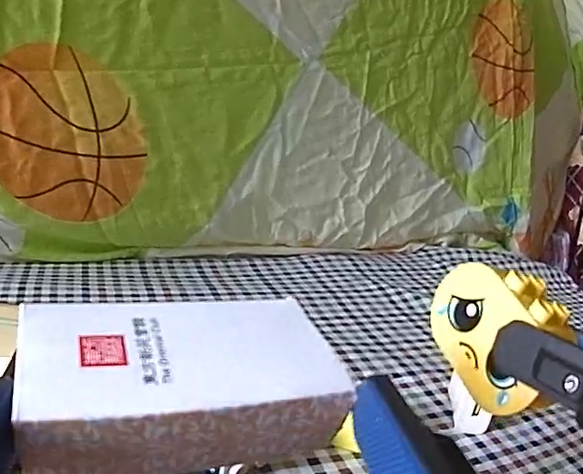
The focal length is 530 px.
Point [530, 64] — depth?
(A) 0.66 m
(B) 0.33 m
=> (A) 0.66 m
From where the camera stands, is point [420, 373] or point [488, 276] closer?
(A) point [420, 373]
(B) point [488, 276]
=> (B) point [488, 276]
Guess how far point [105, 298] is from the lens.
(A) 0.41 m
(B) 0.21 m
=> (A) 0.41 m
